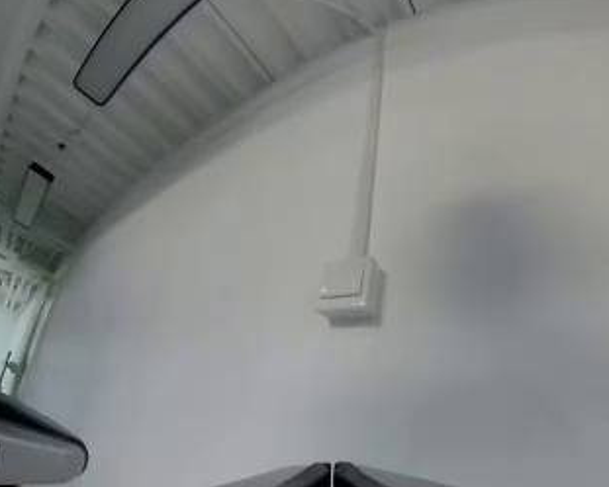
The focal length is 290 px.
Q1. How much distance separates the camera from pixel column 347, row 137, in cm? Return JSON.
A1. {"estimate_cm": 71.1}

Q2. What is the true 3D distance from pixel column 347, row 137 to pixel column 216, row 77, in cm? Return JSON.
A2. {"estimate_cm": 108.1}

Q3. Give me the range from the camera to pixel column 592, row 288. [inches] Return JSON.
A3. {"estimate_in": 9.9}

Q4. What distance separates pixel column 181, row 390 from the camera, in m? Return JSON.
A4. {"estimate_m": 0.566}

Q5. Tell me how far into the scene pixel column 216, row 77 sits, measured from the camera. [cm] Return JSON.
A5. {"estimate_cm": 144.4}

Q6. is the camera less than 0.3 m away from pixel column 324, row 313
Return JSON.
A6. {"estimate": false}

